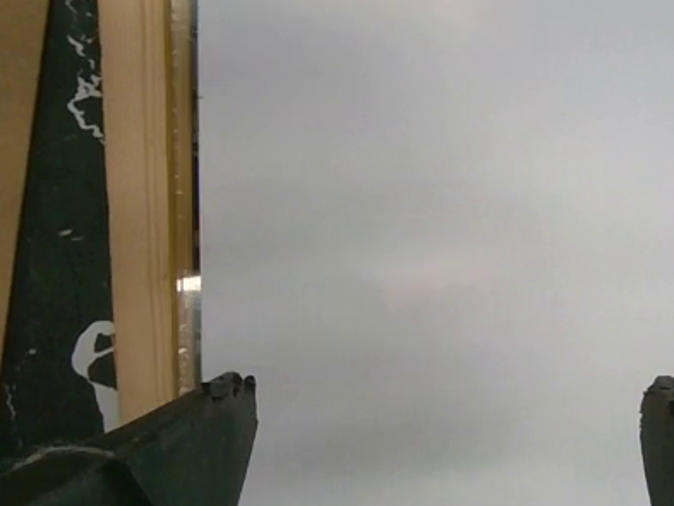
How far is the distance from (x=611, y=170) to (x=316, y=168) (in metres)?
0.097

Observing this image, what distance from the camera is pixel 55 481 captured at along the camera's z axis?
0.312 ft

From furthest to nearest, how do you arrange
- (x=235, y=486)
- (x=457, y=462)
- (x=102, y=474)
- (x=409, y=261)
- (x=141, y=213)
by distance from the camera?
(x=457, y=462)
(x=409, y=261)
(x=141, y=213)
(x=235, y=486)
(x=102, y=474)

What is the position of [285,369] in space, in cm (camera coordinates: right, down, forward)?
(-1.6, 3.8, 25.0)

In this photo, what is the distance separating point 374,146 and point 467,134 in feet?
0.096

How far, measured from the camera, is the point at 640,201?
242mm

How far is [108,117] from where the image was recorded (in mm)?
211

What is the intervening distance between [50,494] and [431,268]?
0.169m

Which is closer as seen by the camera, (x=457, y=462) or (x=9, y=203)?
(x=9, y=203)

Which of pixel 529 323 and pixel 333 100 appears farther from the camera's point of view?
pixel 529 323

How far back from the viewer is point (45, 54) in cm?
22.1

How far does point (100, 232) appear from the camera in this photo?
0.234 meters

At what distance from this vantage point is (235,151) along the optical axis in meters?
0.230

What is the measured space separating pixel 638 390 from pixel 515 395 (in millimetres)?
49

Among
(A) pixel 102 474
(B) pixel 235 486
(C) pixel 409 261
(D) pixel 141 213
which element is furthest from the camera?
(C) pixel 409 261

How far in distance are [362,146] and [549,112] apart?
0.198 feet

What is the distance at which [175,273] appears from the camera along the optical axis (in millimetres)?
232

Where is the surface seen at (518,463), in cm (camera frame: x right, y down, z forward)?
(6.8, 7.9, 26.7)

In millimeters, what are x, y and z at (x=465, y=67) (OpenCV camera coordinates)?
(40, -56, 227)

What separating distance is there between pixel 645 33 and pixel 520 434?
0.145 m

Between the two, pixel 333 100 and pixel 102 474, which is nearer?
pixel 102 474

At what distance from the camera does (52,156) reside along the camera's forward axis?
228 millimetres

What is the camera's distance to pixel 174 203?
0.223 metres
